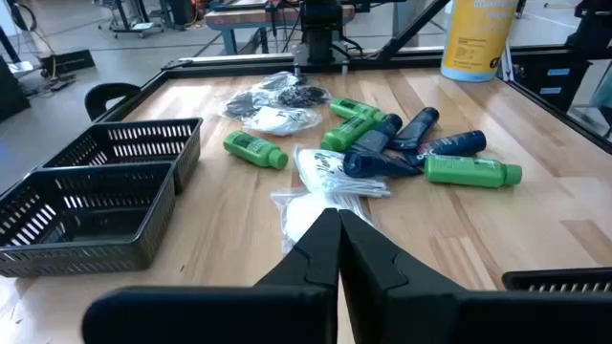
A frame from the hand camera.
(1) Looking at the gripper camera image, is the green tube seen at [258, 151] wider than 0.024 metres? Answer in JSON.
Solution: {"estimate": true}
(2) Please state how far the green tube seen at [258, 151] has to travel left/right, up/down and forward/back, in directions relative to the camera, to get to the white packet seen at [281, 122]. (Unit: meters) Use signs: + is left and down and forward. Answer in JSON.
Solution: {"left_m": -0.024, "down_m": -0.050, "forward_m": 0.076}
